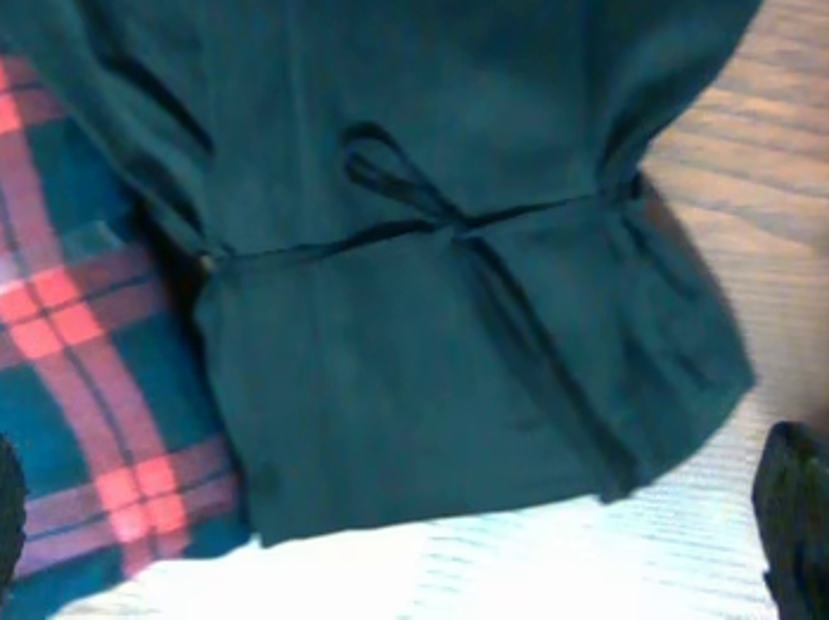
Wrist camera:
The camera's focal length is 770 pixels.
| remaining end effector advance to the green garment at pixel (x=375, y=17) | 19.4 cm |
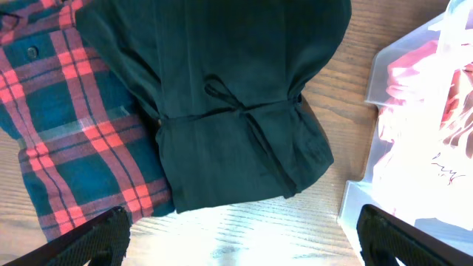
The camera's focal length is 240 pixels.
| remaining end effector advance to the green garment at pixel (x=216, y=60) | 18.4 cm |
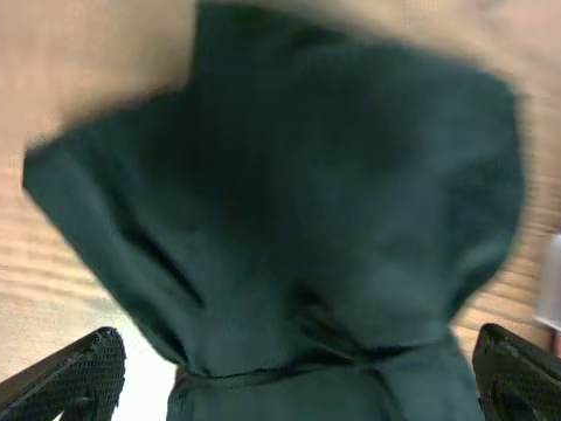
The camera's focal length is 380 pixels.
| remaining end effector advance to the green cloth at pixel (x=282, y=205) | 11.2 cm |
